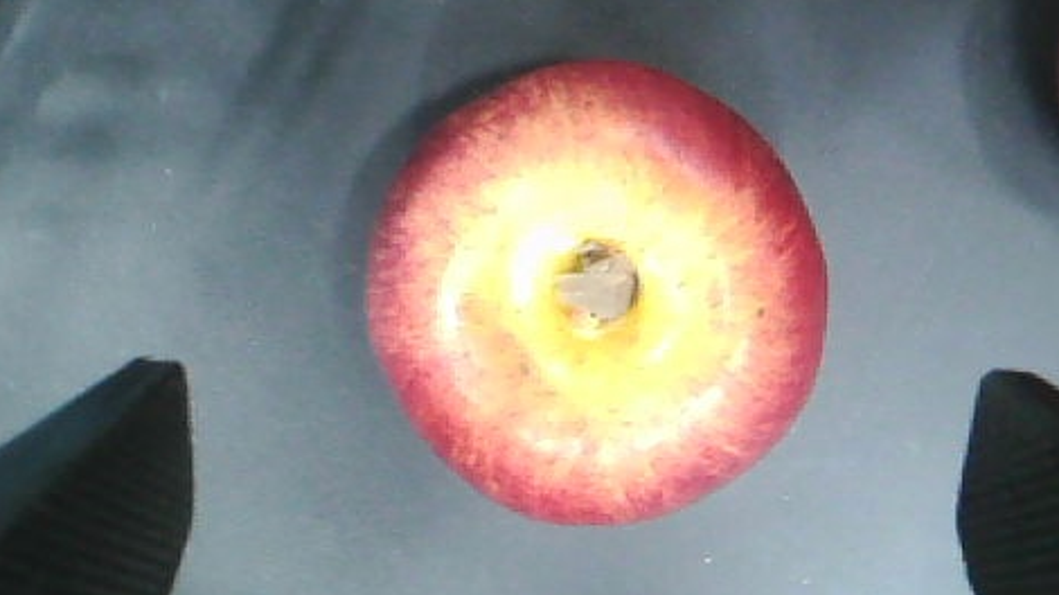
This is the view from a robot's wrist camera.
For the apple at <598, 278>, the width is 7.4 cm.
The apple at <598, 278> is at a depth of 17.0 cm.
